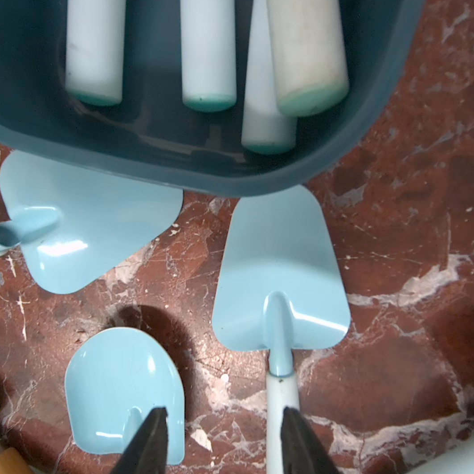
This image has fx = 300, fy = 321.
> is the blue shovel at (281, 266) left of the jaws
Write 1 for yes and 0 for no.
0
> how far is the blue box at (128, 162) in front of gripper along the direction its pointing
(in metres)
Roughly 0.041 m
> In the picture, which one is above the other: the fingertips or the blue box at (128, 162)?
The blue box at (128, 162)
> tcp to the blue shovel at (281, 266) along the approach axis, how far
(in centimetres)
Roughly 7.6 cm
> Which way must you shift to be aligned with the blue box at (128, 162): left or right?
Left
